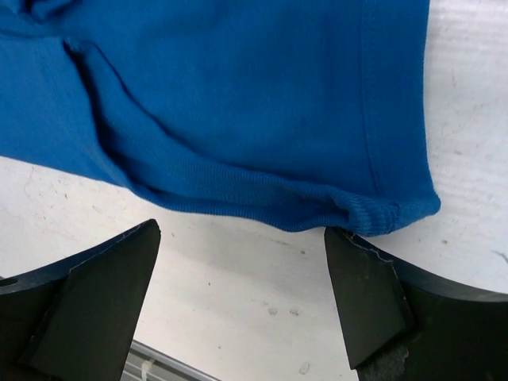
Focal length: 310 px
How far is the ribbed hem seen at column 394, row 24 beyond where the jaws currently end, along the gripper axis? Roughly 1.8 inches
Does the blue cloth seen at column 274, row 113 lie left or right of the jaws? Right
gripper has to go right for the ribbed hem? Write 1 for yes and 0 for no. 1
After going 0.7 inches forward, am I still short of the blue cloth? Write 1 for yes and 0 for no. 1
